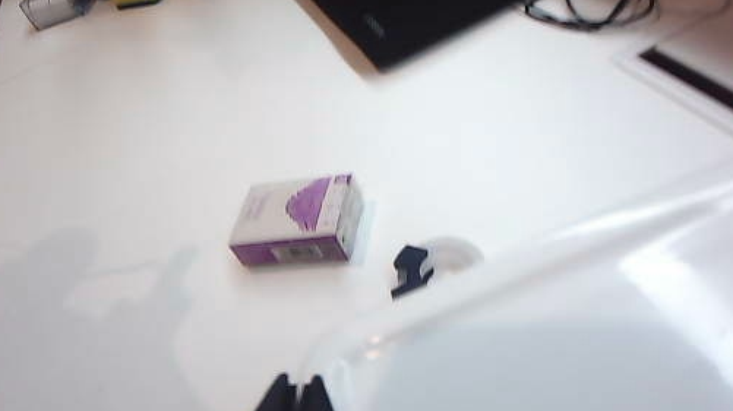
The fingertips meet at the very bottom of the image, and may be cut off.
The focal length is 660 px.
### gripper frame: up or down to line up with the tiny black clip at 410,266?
Down.

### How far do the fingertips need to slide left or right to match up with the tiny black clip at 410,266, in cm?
3.0cm right.

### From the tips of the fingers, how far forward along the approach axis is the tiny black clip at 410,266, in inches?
Roughly 8.6in.

